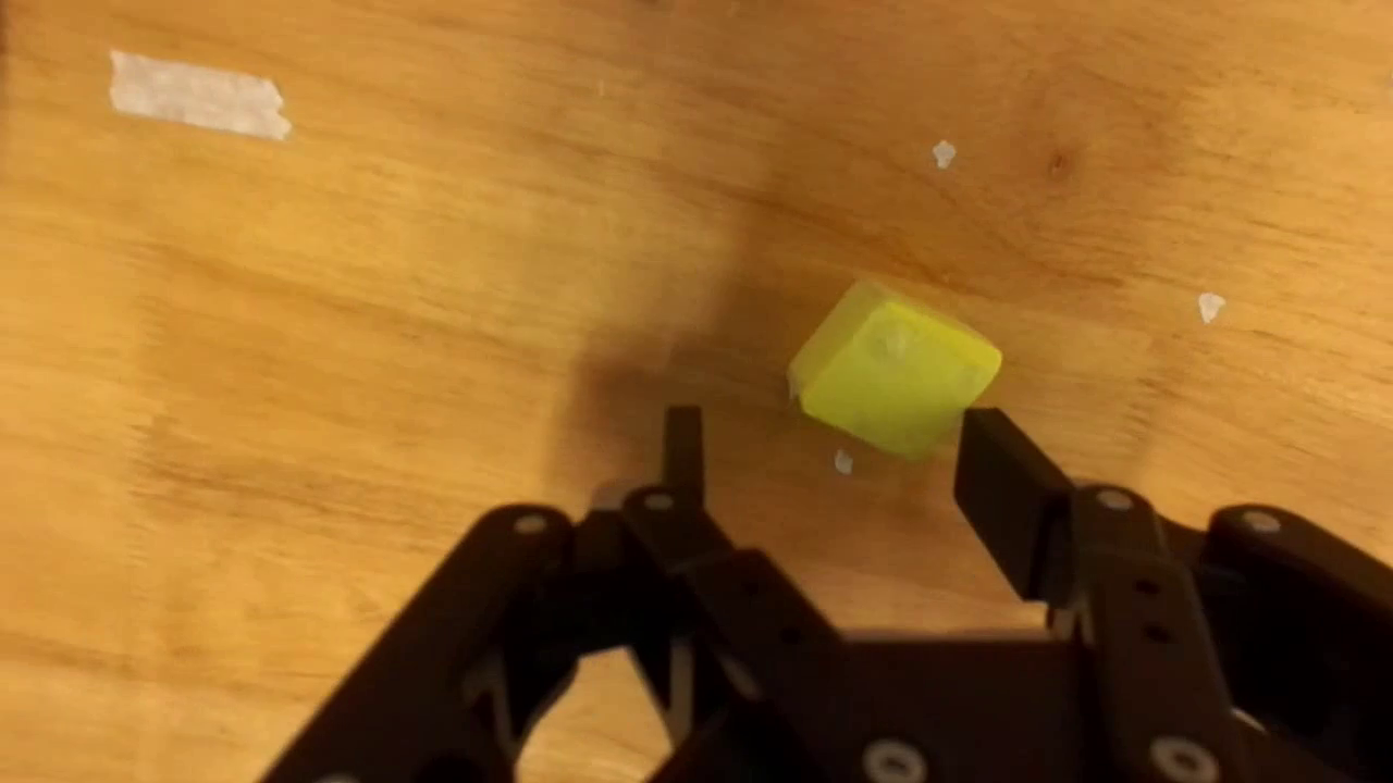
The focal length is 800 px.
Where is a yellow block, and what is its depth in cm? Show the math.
Location: (899, 375)
Edges: (859, 438), (924, 305)
Size in the image = √((924 − 859)² + (438 − 305)²) = 148 px
Actual size ≈ 3.3 cm
Depth = focal length × actual size ÷ size in the image = 800 × 3.3 ÷ 148 = 17.8 cm
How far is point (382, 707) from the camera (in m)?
0.082
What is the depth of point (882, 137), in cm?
18.2
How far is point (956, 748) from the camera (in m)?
0.079
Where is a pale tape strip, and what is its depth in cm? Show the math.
Location: (198, 96)
Edges: (111, 80), (282, 111)
Size in the image = √((282 − 111)² + (111 − 80)²) = 174 px
Actual size ≈ 4.1 cm
Depth = focal length × actual size ÷ size in the image = 800 × 4.1 ÷ 174 = 18.9 cm
